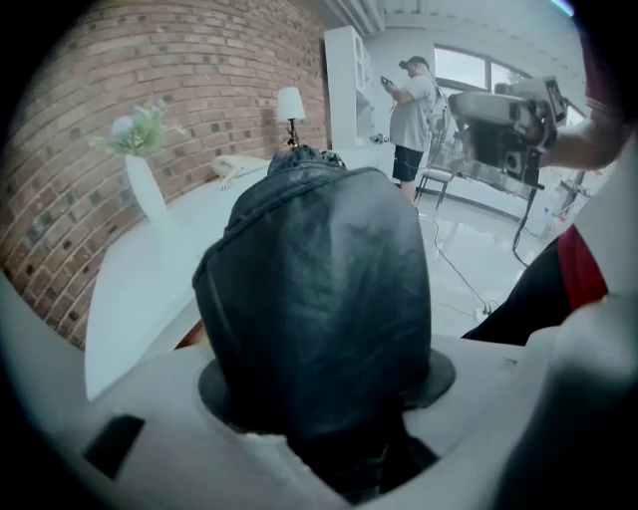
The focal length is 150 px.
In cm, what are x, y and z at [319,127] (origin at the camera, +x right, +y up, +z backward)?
(-2.5, 117.3, -116.5)

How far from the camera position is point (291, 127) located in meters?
0.711

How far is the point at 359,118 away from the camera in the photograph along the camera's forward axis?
5.075 feet

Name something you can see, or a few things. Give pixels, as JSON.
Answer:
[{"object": "person", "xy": [409, 116]}, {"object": "umbrella", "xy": [320, 268]}]

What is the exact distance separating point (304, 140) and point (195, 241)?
1.253 meters

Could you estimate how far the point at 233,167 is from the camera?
46.4cm

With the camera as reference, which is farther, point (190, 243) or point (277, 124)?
point (277, 124)

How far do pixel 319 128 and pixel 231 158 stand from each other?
3.630ft

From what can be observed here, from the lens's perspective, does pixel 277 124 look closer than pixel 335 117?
Yes

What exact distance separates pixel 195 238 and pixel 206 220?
2.44 inches

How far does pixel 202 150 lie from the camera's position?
0.483 meters

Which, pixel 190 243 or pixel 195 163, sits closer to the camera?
pixel 190 243

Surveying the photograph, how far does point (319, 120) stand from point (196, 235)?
153.0 centimetres

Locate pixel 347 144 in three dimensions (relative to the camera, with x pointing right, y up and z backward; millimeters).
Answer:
(247, 1065, -1278)

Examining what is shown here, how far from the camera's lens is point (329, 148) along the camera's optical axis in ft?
4.653

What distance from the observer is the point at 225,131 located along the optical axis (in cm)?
53.6

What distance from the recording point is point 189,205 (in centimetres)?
33.3

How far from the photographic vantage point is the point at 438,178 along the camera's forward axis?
1.461 m
